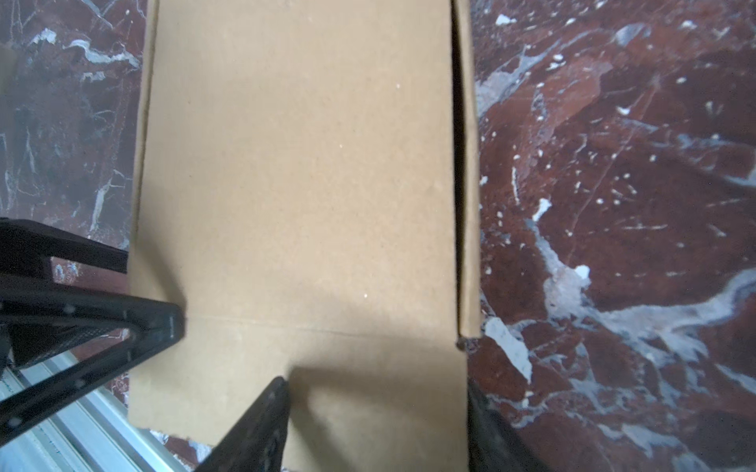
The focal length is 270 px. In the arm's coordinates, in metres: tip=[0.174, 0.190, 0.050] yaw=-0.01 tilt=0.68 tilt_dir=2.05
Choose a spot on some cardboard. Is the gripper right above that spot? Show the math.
Cardboard: at (292, 233)
Spot straight below the gripper: (365, 390)
Gap right in the picture: about -0.024 m
Gap up in the picture: about 0.053 m
Picture right, in the arm's axes = (cos(yaw), sin(yaw)) = (cos(-0.01), sin(-0.01)) = (1.000, -0.010)
Picture up, in the arm's axes = (-sin(yaw), cos(yaw)) = (0.010, 1.000)
Move = gap right * picture right + gap up * picture up = -0.024 * (1.000, -0.010) + 0.053 * (0.010, 1.000) = (-0.023, 0.053) m
New position = tip + move = (0.174, 0.190) + (-0.023, 0.053) = (0.151, 0.243) m
Length of the move = sqrt((-0.023)^2 + 0.053^2) = 0.058 m
Lined up (within 0.02 m)? 0.058 >= 0.02, so no
